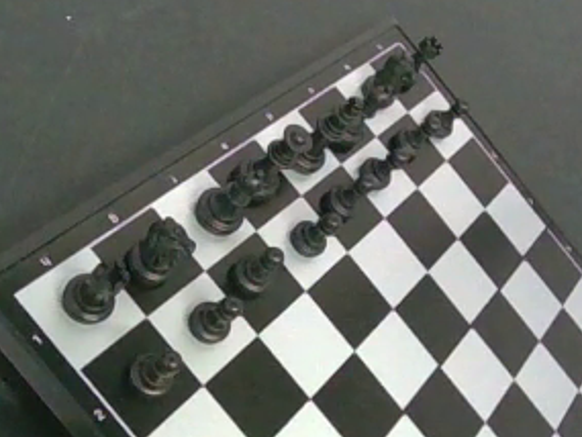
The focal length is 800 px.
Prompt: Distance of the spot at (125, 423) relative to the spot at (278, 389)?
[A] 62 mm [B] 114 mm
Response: A

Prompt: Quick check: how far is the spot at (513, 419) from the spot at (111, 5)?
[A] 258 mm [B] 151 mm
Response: A

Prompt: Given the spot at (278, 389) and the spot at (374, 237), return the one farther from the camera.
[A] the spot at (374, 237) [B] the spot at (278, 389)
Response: A

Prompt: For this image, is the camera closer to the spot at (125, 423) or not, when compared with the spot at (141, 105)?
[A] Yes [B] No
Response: A

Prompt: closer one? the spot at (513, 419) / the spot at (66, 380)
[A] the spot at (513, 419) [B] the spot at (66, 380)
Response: B

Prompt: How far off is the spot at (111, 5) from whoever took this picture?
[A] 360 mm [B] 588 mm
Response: A

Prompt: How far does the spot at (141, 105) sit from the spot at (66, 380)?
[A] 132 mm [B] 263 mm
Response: A

